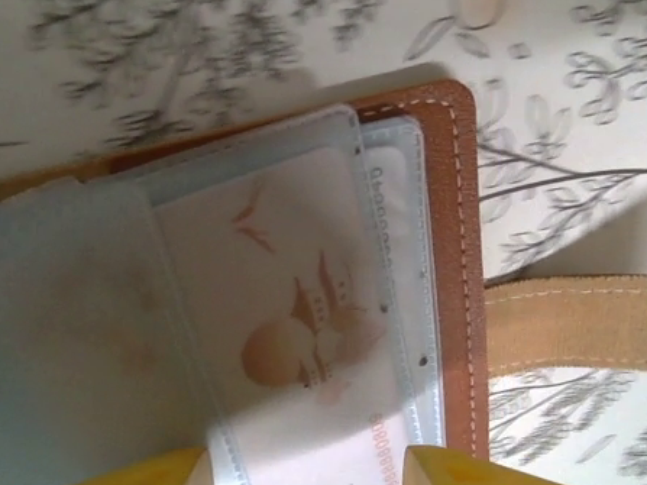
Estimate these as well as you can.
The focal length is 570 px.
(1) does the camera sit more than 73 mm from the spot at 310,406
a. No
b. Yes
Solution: b
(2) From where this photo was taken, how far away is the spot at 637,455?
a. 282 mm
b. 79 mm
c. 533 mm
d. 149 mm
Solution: d
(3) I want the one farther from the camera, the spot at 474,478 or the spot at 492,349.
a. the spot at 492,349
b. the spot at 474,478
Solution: a
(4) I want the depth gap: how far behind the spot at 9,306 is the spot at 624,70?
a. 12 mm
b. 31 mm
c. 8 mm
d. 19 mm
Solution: b
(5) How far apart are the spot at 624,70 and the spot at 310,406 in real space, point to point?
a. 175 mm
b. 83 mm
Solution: b
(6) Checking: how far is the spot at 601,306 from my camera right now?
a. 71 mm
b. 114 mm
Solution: b
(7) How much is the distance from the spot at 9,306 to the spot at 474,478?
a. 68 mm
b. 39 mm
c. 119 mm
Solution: a
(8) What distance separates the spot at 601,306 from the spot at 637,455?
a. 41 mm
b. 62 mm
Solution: b
